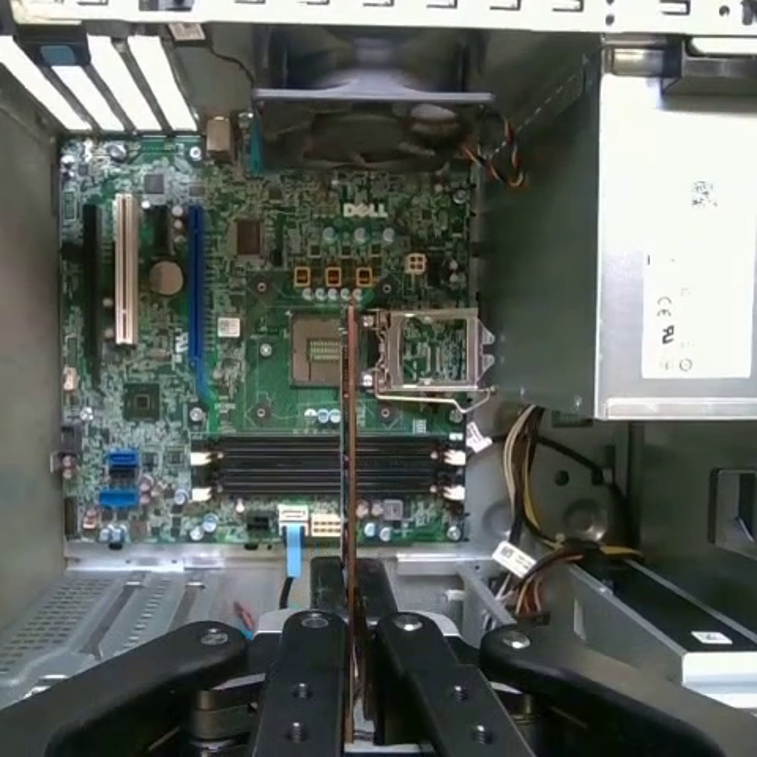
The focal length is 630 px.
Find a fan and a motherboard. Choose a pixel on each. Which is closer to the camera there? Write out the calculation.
Fan: pixel (360, 101), depth ≈ 23.3 cm
Motherboard: pixel (213, 272), depth ≈ 37.1 cm
Compare the depths: 23.3 < 37.1
Closer: fan
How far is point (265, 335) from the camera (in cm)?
37.4
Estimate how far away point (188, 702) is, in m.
0.100
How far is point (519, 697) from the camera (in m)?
0.100
